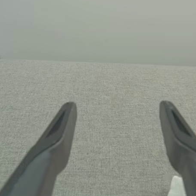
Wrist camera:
**Question:** From the camera, how far is point column 113, row 23?
**Answer:** Looks like 58 centimeters.

**Question:** From the camera's viewpoint, is point column 138, row 120 closer in than point column 99, row 63?
**Answer:** Yes.

**Question:** How far is point column 149, row 84 located from point column 113, row 23?
**Answer:** Looks like 31 centimeters.

**Question:** distance from camera to point column 1, row 118?
**Answer:** 26 centimeters from the camera.

**Question:** Tell me how far into the scene point column 100, row 85 sits, measured from the camera.
**Answer:** Roughly 33 centimeters from the viewpoint.

**Question:** Out of point column 118, row 156 and point column 149, row 84, which one is the farther away?
**Answer:** Looks like point column 149, row 84.

**Question:** Could you tell me how far apart point column 118, row 156 and point column 99, row 63 really are?
**Answer:** About 23 centimeters, straight-line.

